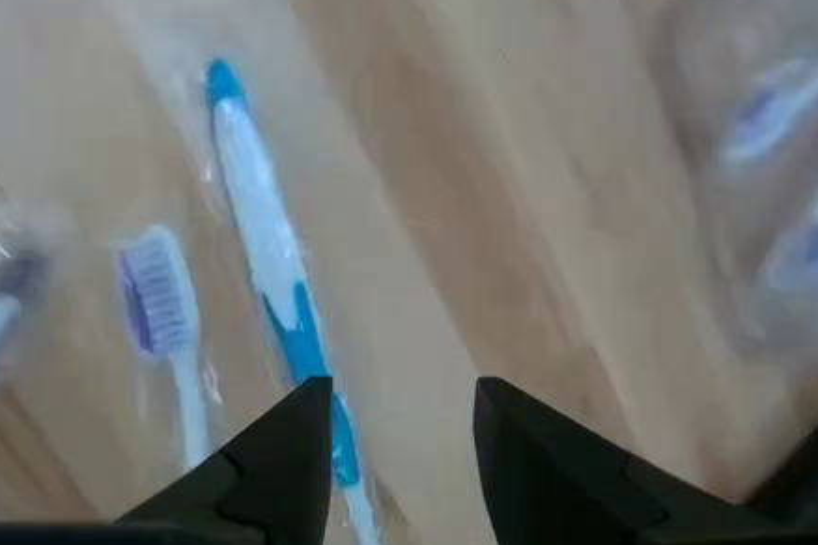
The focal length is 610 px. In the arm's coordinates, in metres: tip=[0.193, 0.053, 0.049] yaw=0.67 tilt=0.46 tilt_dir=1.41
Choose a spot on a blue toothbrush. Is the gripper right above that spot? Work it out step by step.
Blue toothbrush: at (273, 279)
Going straight down, the gripper lands at: (311, 355)
Offset right in the image ≈ -0.010 m
Offset up in the image ≈ 0.021 m
Image right, in the arm's axes = (cos(yaw), sin(yaw)) = (cos(0.67), sin(0.67)) = (0.784, 0.621)
Image up, in the arm's axes = (-sin(yaw), cos(yaw)) = (-0.621, 0.784)
Move = offset right × image right + offset up × image up = -0.010 × (0.784, 0.621) + 0.021 × (-0.621, 0.784) = (-0.021, 0.010) m
Goal = tip + move = (0.193, 0.053) + (-0.021, 0.010) = (0.172, 0.063) m
Length of the move = √((-0.021)² + 0.010²) = 0.023 m
Lined up (within 0.02 m)? 0.023 ≥ 0.02, so no
